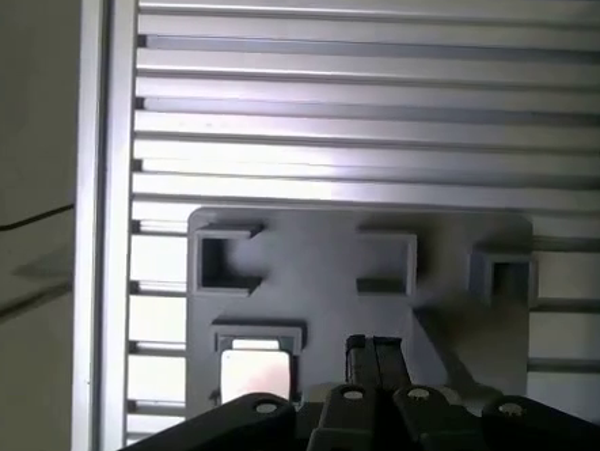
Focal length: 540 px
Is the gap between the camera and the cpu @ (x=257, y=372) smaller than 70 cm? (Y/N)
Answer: Y
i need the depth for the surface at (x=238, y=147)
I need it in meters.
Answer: 0.344 m
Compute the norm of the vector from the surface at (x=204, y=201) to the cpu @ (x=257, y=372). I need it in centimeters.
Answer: 11.2 cm
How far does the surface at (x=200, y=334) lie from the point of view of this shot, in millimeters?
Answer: 350 mm
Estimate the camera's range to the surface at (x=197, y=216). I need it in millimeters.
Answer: 346 mm
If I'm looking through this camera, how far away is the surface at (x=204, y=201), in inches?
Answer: 13.8 in
